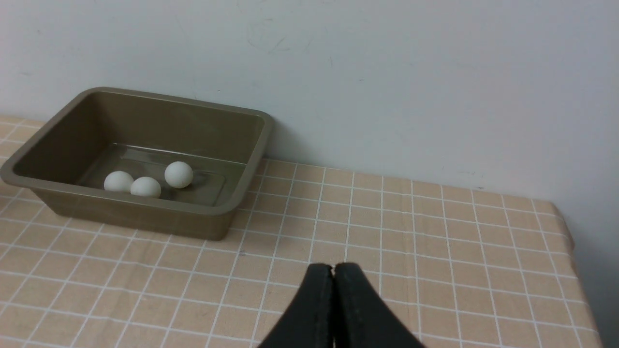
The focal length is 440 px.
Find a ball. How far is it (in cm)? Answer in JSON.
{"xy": [179, 172], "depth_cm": 64.1}
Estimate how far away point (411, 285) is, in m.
0.564
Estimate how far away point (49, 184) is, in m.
0.531
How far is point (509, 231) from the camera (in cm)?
64.7
